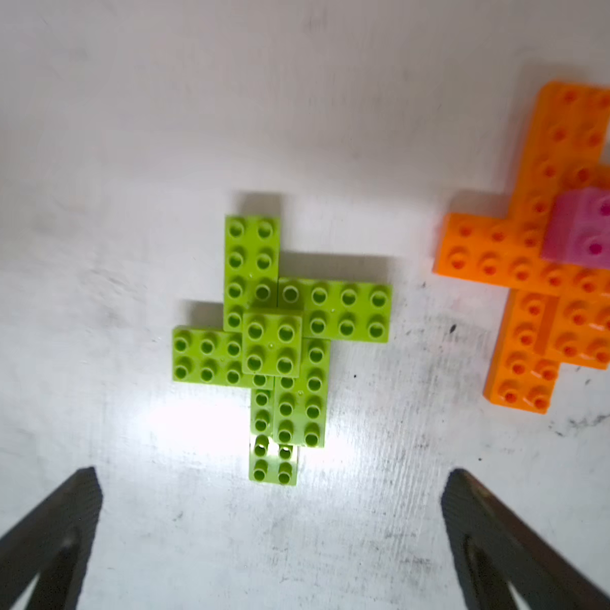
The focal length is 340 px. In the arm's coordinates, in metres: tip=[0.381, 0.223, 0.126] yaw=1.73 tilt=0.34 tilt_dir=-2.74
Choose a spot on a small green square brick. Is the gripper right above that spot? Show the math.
Small green square brick: at (272, 341)
Spot straight below the gripper: (287, 377)
Offset right in the picture ≈ -0.009 m
Offset up in the picture ≈ 0.018 m
Picture right, in the arm's axes = (cos(yaw), sin(yaw)) = (cos(1.73), sin(1.73)) = (-0.159, 0.987)
Picture up, in the arm's axes = (-sin(yaw), cos(yaw)) = (-0.987, -0.159)
Move = offset right × picture right + offset up × picture up = -0.009 × (-0.159, 0.987) + 0.018 × (-0.987, -0.159) = (-0.016, -0.012) m
Target = tip + move = (0.381, 0.223) + (-0.016, -0.012) = (0.365, 0.211) m
Distance to move = √((-0.016)² + (-0.012)²) = 0.02000 m
Lined up (within 0.02 m)? 0.02000 ≥ 0.02, so no
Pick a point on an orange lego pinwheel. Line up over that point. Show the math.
Orange lego pinwheel: at (557, 253)
Spot straight below the gripper: (287, 377)
Offset right in the picture ≈ 0.125 m
Offset up in the picture ≈ 0.061 m
Picture right, in the arm's axes = (cos(yaw), sin(yaw)) = (cos(1.73), sin(1.73)) = (-0.159, 0.987)
Picture up, in the arm's axes = (-sin(yaw), cos(yaw)) = (-0.987, -0.159)
Move = offset right × picture right + offset up × picture up = 0.125 × (-0.159, 0.987) + 0.061 × (-0.987, -0.159) = (-0.080, 0.114) m
Target = tip + move = (0.381, 0.223) + (-0.080, 0.114) = (0.301, 0.337) m
Distance to move = √((-0.080)² + 0.114²) = 0.139 m
Lined up to begin with (within 0.02 m)? 0.139 ≥ 0.02, so no
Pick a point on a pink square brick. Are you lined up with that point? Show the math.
Pink square brick: at (599, 230)
Spot straight below the gripper: (287, 377)
Offset right in the picture ≈ 0.138 m
Offset up in the picture ≈ 0.071 m
Picture right, in the arm's axes = (cos(yaw), sin(yaw)) = (cos(1.73), sin(1.73)) = (-0.159, 0.987)
Picture up, in the arm's axes = (-sin(yaw), cos(yaw)) = (-0.987, -0.159)
Move = offset right × picture right + offset up × picture up = 0.138 × (-0.159, 0.987) + 0.071 × (-0.987, -0.159) = (-0.092, 0.125) m
Target = tip + move = (0.381, 0.223) + (-0.092, 0.125) = (0.289, 0.348) m
Distance to move = √((-0.092)² + 0.125²) = 0.155 m
Lined up (within 0.02 m)? 0.155 ≥ 0.02, so no
